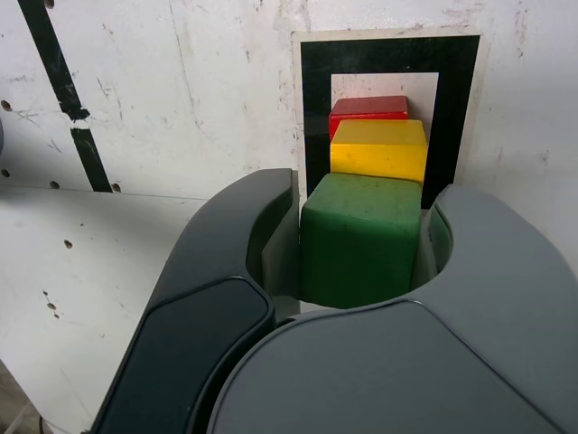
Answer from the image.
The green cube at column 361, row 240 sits 110 millimetres from the camera.
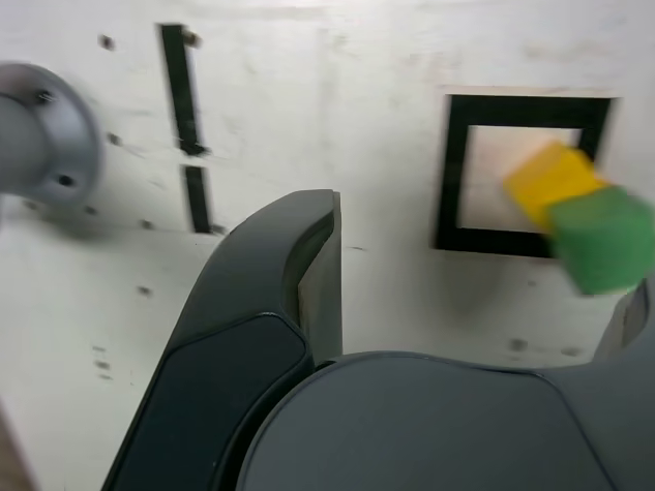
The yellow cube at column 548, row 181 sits 240 millimetres from the camera.
